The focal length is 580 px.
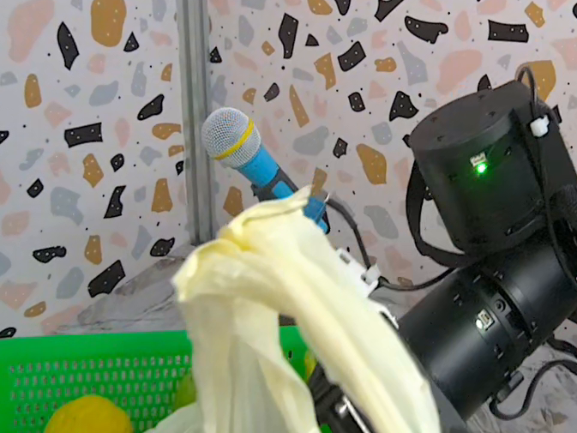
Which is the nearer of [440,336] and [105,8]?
[440,336]

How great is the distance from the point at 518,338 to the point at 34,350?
46.7 centimetres

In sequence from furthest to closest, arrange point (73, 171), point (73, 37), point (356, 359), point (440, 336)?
point (73, 171) > point (73, 37) > point (440, 336) > point (356, 359)

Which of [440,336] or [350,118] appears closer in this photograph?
[440,336]

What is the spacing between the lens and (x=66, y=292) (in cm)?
83.2

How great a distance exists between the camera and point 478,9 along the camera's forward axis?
687 mm

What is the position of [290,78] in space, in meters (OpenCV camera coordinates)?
(0.009, -0.189, 0.854)

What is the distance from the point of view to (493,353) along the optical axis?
274mm

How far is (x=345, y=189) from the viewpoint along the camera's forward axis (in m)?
0.868

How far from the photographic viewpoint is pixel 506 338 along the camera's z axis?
275mm

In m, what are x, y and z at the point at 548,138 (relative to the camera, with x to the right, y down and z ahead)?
(0.125, -0.034, 0.256)

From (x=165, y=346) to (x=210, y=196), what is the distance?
0.409 metres

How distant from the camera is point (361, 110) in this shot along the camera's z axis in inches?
32.12

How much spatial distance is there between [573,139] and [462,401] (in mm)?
520

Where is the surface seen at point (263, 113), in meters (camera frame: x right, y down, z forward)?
(-0.029, -0.146, 0.894)

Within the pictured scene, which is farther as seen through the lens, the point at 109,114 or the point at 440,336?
the point at 109,114

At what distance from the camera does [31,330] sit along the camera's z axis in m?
0.804

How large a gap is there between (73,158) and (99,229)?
10.4cm

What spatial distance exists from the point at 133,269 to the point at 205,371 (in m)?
0.825

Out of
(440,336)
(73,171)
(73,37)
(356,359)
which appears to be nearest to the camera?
(356,359)

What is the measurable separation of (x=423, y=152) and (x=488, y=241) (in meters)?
0.053

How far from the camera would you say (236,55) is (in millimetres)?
883

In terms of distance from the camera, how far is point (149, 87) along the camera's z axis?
0.859 m
